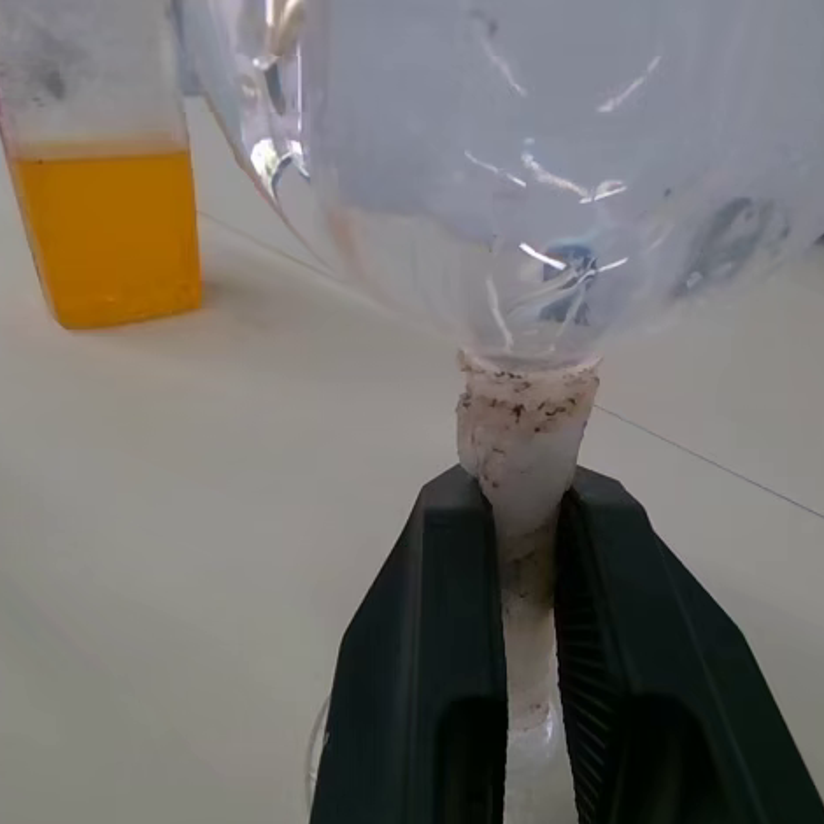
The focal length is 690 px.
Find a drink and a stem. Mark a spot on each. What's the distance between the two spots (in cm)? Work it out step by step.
Drink: pixel (109, 218), depth ≈ 23.9 cm
Stem: pixel (523, 419), depth ≈ 7.4 cm
Difference across the image ≈ 14.3 cm
Depth difference = 23.9 − 7.4 = 16.5 cm
Straight-line distance = √(difference across the image² + depth difference²) = √(14.3² + 16.5²) = 21.8 cm
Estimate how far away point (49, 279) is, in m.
0.24
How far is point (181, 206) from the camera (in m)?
0.25
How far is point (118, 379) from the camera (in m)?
0.23
